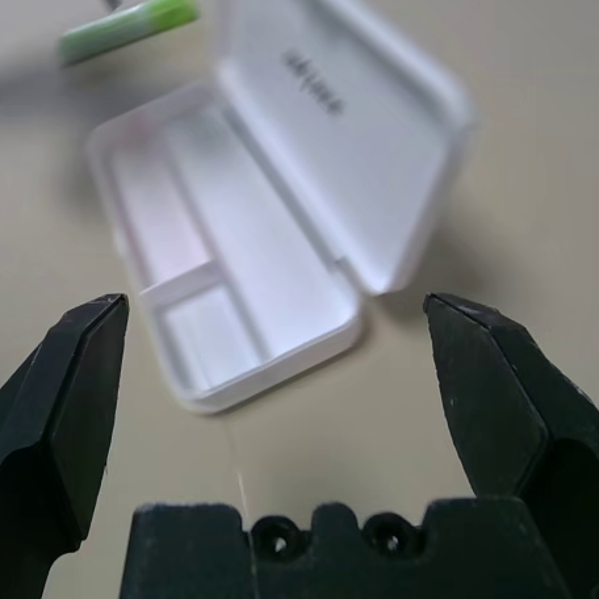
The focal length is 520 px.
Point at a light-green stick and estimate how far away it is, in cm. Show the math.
Location: (128, 28)
Opposite edges: (58, 51), (195, 2)
Size in the image = √((195 - 58)² + (51 - 2)²) = 145 px
True size ≈ 11.3 cm
Distance = focal length × true size / size in the image = 520 × 11.3 / 145 = 40.5 cm
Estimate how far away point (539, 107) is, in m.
0.26
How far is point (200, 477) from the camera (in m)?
0.20
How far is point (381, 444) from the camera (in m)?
0.19
